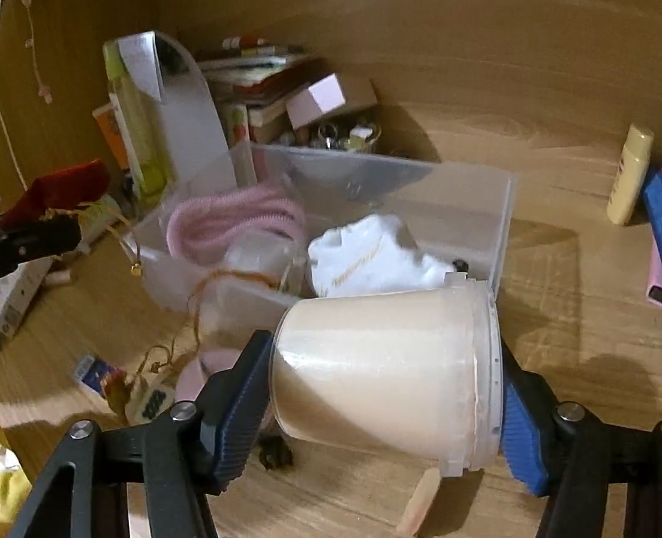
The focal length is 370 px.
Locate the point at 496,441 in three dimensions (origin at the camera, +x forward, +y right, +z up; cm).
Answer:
(8.4, 4.3, -4.7)

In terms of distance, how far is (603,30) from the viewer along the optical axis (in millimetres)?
214

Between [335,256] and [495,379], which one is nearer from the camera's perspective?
[495,379]

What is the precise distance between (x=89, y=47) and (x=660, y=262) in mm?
694

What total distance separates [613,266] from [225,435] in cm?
32.4

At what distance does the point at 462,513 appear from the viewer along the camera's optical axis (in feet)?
0.515

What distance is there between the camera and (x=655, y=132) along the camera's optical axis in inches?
9.47

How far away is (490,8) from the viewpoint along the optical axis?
0.851 ft

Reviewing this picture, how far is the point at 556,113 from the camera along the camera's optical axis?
0.967ft

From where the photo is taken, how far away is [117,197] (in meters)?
0.460

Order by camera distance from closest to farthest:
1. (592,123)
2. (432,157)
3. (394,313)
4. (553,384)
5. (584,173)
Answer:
(394,313)
(553,384)
(592,123)
(584,173)
(432,157)

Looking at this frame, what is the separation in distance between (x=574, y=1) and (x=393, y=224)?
275mm

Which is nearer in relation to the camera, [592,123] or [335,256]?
[335,256]

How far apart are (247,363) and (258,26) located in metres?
0.440

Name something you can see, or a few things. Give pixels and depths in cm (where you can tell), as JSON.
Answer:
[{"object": "wooden stick", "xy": [420, 510], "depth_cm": 14.5}, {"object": "clear plastic bin", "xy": [503, 219]}, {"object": "cream plastic jar", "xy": [381, 375], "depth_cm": 9.4}, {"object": "pink coil", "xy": [234, 219], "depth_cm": 28.9}]

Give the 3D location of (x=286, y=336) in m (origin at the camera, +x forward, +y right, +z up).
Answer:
(0.112, -0.014, -0.021)

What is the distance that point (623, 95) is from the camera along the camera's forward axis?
241 millimetres

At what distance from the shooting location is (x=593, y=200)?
0.319 meters
